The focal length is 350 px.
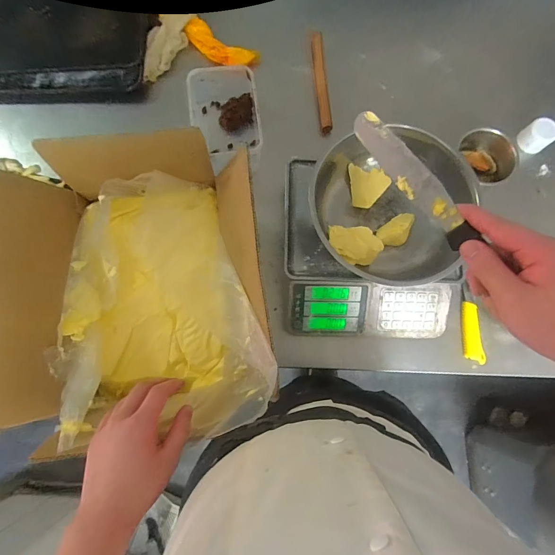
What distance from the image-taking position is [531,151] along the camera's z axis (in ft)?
2.65

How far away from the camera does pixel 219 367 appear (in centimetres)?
60.3

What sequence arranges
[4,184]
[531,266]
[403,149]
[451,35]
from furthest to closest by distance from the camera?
[451,35] > [4,184] > [403,149] > [531,266]

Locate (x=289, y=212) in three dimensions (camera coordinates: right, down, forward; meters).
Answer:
(0.023, -0.123, 0.658)

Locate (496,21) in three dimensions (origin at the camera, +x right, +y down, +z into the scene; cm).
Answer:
(67.0, -78.2, 105.4)

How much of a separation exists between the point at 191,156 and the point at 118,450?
0.43 meters

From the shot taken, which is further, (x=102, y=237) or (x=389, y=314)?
(x=389, y=314)

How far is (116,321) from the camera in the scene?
602 millimetres

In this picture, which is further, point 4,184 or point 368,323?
point 368,323

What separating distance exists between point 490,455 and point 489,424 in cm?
11.5

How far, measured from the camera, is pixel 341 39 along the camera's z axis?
807mm

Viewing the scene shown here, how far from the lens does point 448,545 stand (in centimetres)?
19.9

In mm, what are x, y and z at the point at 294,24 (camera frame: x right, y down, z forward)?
(39, -568, 776)

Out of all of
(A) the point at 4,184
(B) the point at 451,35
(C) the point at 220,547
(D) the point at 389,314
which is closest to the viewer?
(C) the point at 220,547

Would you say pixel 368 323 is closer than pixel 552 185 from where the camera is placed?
Yes

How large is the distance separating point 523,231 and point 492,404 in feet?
4.67

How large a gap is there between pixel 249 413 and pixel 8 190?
49.3 centimetres

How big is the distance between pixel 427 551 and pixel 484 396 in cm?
150.2

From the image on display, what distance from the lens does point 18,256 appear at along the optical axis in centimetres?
53.3

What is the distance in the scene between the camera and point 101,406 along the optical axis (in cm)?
56.8

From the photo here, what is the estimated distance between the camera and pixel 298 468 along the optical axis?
286 mm

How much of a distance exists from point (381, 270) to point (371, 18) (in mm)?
601

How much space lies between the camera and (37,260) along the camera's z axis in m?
0.56
